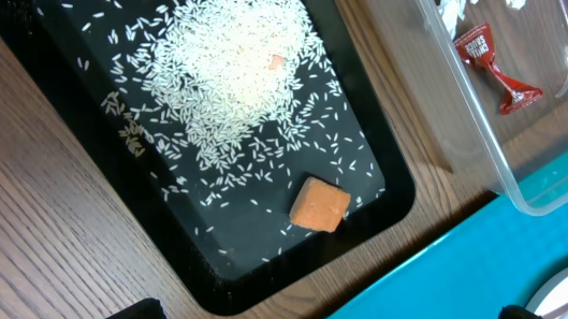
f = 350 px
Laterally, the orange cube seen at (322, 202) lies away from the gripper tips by 7 mm to the left.
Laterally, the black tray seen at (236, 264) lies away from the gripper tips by 80 mm to the left.
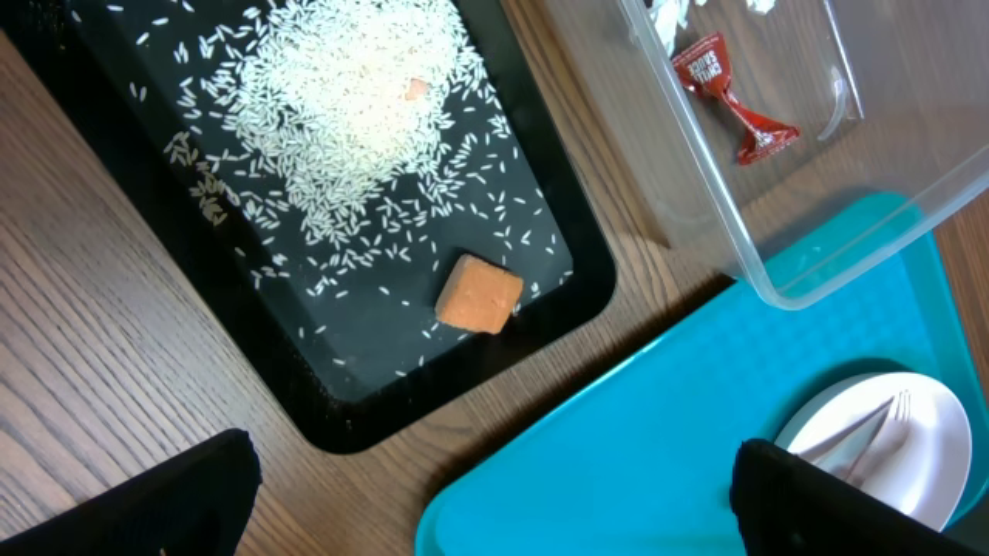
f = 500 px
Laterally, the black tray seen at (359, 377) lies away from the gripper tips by 80 mm to the left.
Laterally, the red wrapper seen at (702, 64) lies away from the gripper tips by 115 mm to the right.
